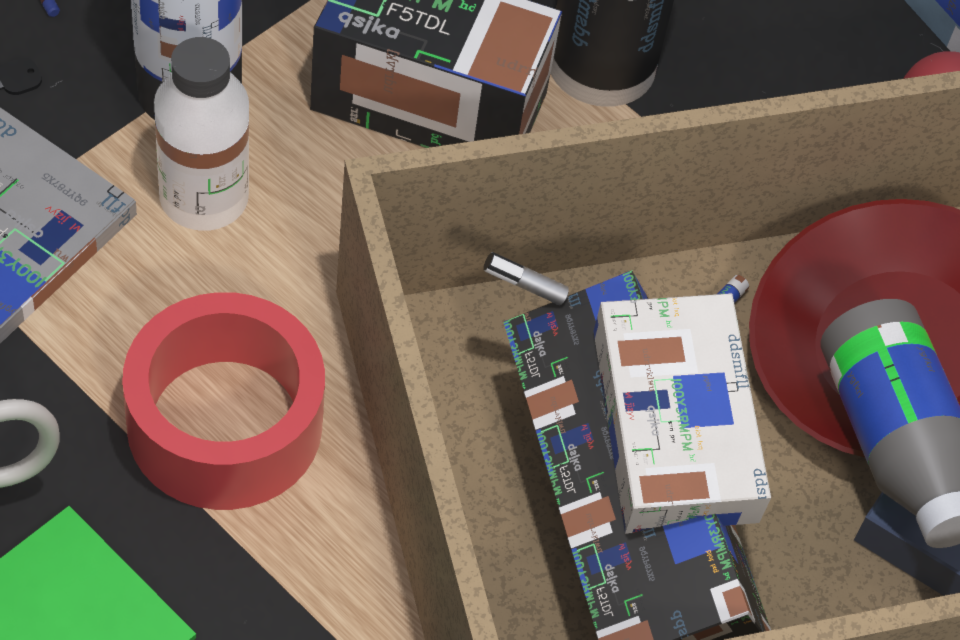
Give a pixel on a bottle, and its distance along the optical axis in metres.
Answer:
[202,137], 1.133 metres

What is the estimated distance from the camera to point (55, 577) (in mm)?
1077

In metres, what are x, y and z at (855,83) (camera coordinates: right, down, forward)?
(0.225, -0.142, 1.304)

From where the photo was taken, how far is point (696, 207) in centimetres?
118.6

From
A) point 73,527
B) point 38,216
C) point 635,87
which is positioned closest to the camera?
point 73,527

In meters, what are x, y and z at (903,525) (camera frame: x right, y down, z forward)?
(0.215, 0.105, 1.106)

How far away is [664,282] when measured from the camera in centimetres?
120.9

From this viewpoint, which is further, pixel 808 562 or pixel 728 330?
pixel 808 562

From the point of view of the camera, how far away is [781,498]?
1.141 metres

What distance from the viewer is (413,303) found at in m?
1.186

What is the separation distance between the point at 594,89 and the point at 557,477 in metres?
0.296

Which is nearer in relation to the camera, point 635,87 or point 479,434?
point 479,434

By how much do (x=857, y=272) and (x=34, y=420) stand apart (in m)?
0.452

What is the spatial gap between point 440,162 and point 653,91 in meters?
0.236

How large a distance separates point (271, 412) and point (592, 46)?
283 mm

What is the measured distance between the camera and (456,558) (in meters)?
0.974

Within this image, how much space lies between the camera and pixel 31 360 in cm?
114.8

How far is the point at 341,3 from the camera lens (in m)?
1.203
